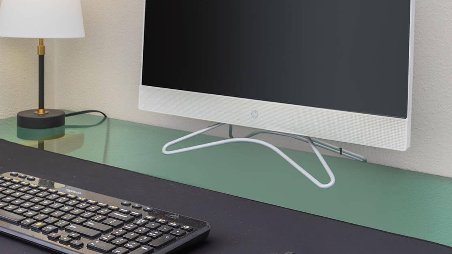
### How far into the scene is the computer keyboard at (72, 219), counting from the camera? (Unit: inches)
38.4 inches

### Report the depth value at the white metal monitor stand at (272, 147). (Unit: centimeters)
123.8 centimeters

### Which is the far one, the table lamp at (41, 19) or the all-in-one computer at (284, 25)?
the table lamp

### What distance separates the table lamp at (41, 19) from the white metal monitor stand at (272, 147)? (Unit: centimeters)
51.3 centimeters

